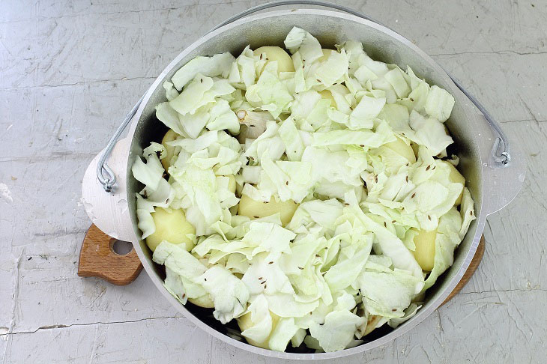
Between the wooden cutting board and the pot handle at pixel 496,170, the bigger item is the wooden cutting board.
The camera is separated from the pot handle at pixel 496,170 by 66cm.
